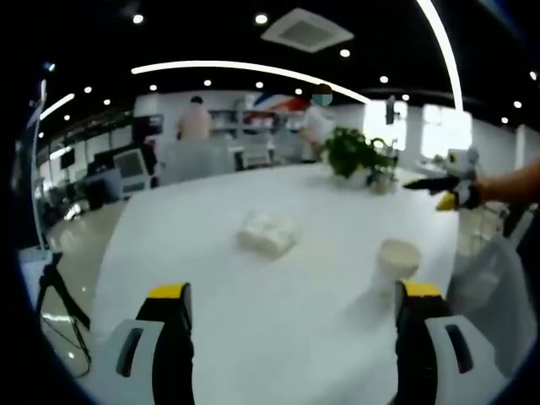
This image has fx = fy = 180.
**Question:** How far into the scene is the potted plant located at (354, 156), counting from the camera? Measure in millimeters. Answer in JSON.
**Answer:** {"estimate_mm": 757}

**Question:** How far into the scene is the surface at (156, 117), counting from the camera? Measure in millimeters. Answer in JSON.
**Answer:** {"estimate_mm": 2003}

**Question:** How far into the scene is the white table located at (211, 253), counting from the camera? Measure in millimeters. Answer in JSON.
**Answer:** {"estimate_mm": 372}

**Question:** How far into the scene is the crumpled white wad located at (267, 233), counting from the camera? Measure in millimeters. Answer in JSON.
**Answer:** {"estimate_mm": 371}

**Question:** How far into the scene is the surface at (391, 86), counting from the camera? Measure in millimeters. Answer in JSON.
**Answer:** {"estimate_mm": 3512}

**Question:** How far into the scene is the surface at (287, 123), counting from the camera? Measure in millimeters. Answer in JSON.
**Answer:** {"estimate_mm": 5383}

